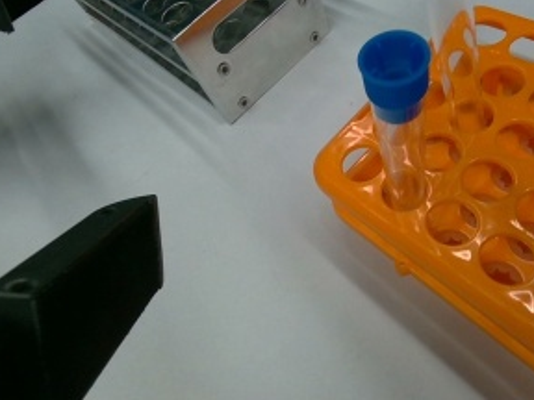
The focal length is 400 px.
- How long is the blue cap seen at (394, 58) (m)?
- ~0.021 m
- Give me the width of the blue cap seen at (394, 58), please. Give it in m.
- ~0.014 m
